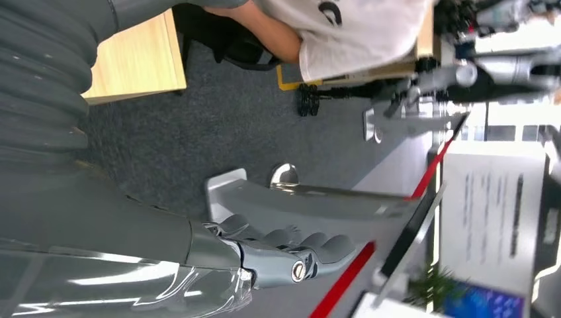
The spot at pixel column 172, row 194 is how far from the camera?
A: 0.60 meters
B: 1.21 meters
B
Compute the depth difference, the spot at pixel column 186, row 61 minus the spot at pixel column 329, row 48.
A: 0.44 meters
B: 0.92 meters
A
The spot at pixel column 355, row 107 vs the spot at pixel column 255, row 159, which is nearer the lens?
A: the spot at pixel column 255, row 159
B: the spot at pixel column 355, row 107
A
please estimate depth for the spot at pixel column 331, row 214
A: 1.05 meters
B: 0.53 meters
A
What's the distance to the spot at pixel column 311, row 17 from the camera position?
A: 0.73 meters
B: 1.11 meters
A
